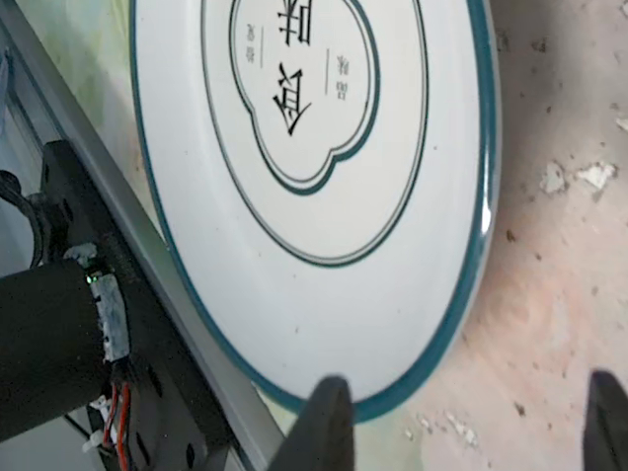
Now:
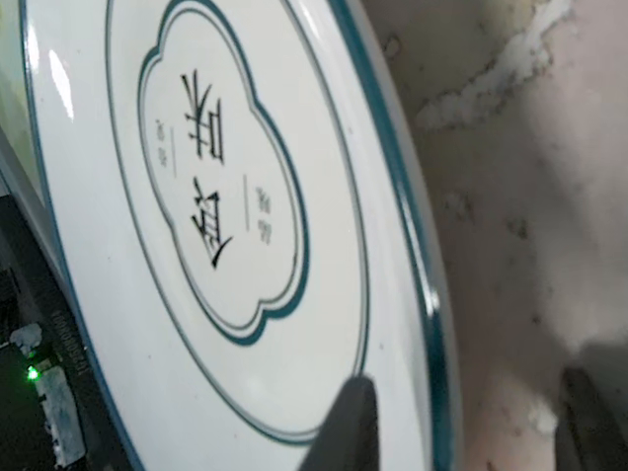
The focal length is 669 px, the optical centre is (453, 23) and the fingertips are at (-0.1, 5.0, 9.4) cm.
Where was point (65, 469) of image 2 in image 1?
[111, 364]
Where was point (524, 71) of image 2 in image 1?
out of view
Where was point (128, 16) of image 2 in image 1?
out of view
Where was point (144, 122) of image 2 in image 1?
[235, 29]
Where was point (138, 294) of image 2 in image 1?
[211, 177]
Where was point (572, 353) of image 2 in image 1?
[573, 126]
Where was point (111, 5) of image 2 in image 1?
out of view
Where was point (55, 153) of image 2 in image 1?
[147, 67]
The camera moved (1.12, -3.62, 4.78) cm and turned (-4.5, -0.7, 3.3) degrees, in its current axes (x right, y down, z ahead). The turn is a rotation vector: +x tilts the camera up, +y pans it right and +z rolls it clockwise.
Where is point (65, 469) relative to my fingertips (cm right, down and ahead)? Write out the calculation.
In image 1: (111, 364)
Lens distortion: small
Without the rotation = (111, 364) rotated by (4.5, 0.7, -3.3) degrees = (151, 316)
Shift in y = 316 − 469 = -153 px
Pixels from centre = 316 − 23 = 293 px
Depth = (focal length × move down − pixels from centre × move ahead) ÷ shift = (669 × (-3.62) − 293 × 4.78) ÷ (-153) = (-2421.78 − 1400.54) ÷ (-153) = -3822.32 ÷ (-153) = 25.0 cm
Right of the camera ≈ -14.6 cm
Down from the camera ≈ 15.6 cm
Offset = (right, down, depth) − fingertips = (-14.6, 15.6, 25.0) − (-0.1, 5.0, 9.4) = (-14.5, 10.6, 15.6) cm
Would closing now pinch that exact spot? no
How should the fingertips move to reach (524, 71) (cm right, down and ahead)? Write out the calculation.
In image 1: out of view, so can't triangulate
Depth by eye ≈ 9.3 cm
Right of the camera = (x − centre x) × depth ÷ focal length = (524 − 453) × 9.3 ÷ 669 = 1.0 cm
Down from the camera = (y − centre y) × depth ÷ focal length = (71 − 23) × 9.3 ÷ 669 = 0.7 cm
Offset = (right, down, depth) − fingertips = (1.0, 0.7, 9.3) − (-0.1, 5.0, 9.4) = (1.1, -4.3, -0.1) cm
Would closing now pinch that exact spot? no
